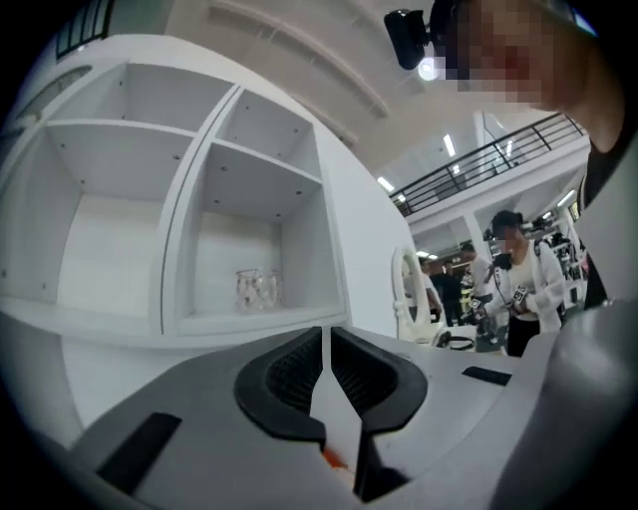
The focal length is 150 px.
Input: Which object, the spot at pixel column 211, row 144 or the spot at pixel column 398, row 131, has more distance to the camera?
Output: The spot at pixel column 398, row 131
Input: Which object, the spot at pixel column 258, row 265 or the spot at pixel column 234, row 196, has more distance to the camera?
Output: The spot at pixel column 258, row 265
Input: Which object, the spot at pixel column 278, row 165 or the spot at pixel column 431, row 148, has more distance to the camera?
Output: The spot at pixel column 431, row 148
Input: What's the depth to the spot at pixel column 342, row 268, in centimetres?
Output: About 31.8 cm
Input: Next, the distance between the spot at pixel column 211, row 144 and the spot at pixel column 431, row 148. In centimetres, please.
Output: About 493.0 cm
Input: how far the spot at pixel column 342, row 268 from the spot at pixel column 398, row 131
In centimetres, please.
Output: About 497.2 cm
